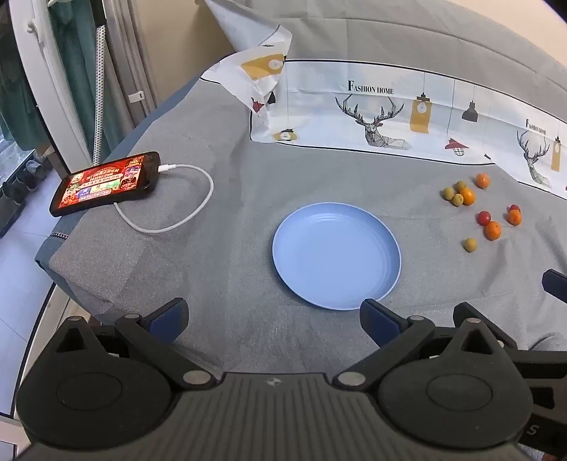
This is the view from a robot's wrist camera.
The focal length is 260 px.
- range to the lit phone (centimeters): 27
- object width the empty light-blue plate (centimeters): 19
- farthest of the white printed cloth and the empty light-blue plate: white printed cloth
